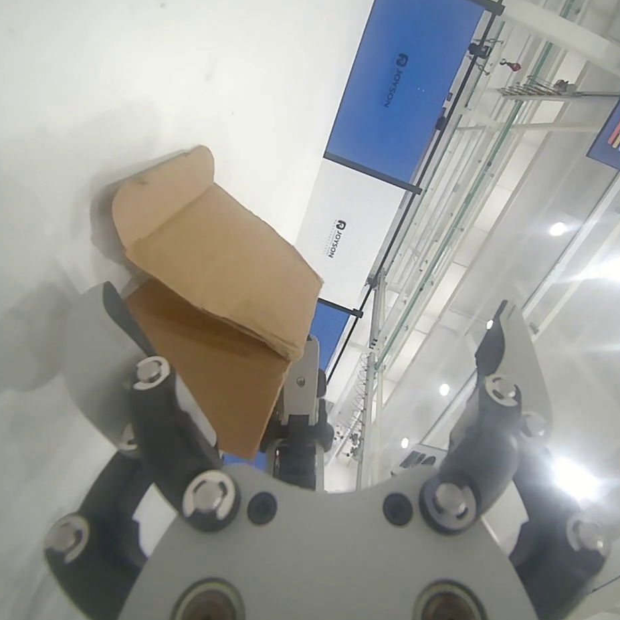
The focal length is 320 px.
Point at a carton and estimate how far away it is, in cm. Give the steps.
Location: (225, 303)
Edges: (145, 172), (282, 382)
Apparent size = √((282 − 145)² + (382 − 172)²) = 251 px
Actual size ≈ 9.9 cm
Depth = focal length × actual size / apparent size = 320 × 9.9 / 251 = 12.6 cm
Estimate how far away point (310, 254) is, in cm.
336.9
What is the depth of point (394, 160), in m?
2.837
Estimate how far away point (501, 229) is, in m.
5.101
